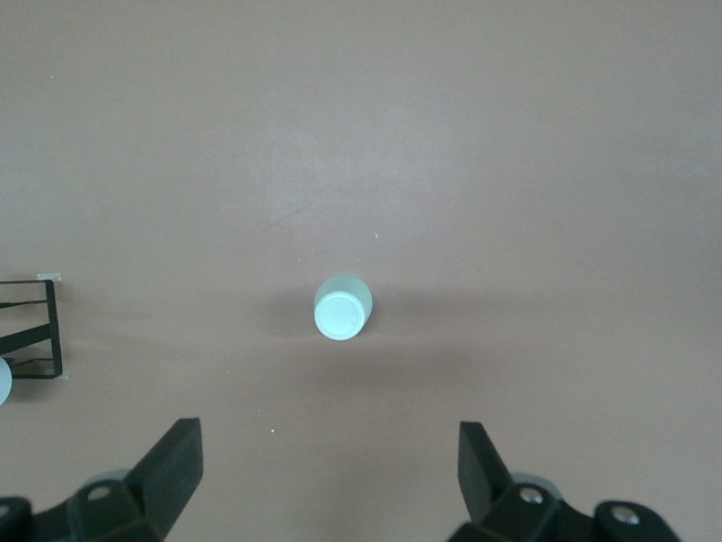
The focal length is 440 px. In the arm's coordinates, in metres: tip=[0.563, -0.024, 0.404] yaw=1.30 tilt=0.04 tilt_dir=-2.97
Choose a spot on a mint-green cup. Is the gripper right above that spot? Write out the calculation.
Mint-green cup: pixel (344, 302)
Going straight down, the gripper lands at: (356, 302)
Gap right in the image ≈ -0.014 m
Gap up in the image ≈ 0.000 m
Image right, in the arm's axes = (cos(yaw), sin(yaw)) = (cos(1.30), sin(1.30)) = (0.267, 0.964)
Image up, in the arm's axes = (-sin(yaw), cos(yaw)) = (-0.964, 0.267)
Move = gap right · image right + gap up · image up = -0.014 · (0.267, 0.964) + 0.000 · (-0.964, 0.267) = (-0.004, -0.013) m
New position = tip + move = (0.563, -0.024) + (-0.004, -0.013) = (0.559, -0.037) m
Length of the move = √((-0.004)² + (-0.013)²) = 0.014 m
Lined up (within 0.02 m)? 0.014 < 0.02, so yes
